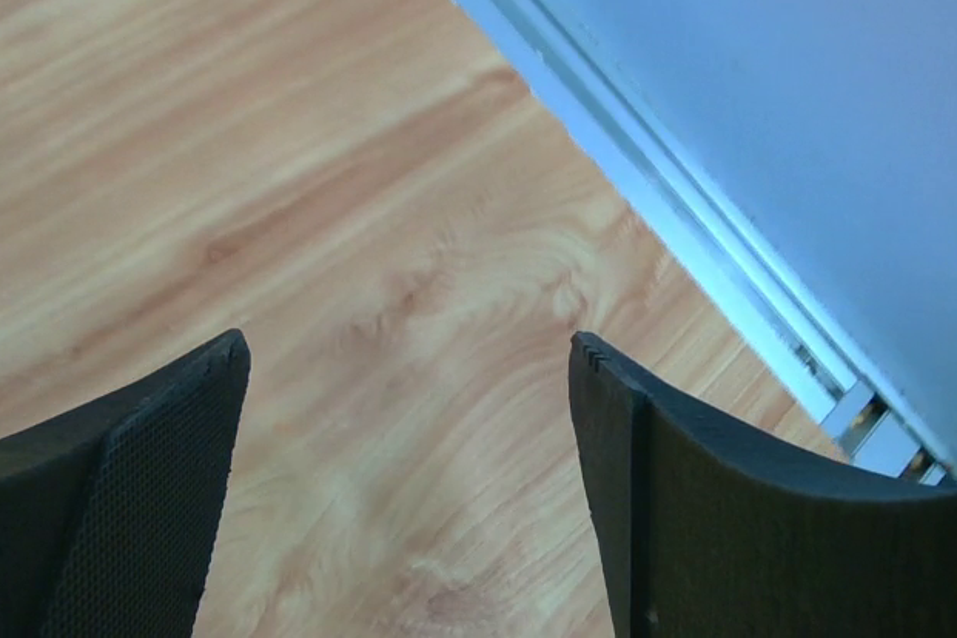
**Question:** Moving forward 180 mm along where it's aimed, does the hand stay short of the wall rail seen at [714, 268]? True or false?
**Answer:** False

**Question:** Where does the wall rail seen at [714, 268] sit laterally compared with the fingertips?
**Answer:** The arm's lateral step to align the jaws with the wall rail seen at [714, 268] is 129 mm right.

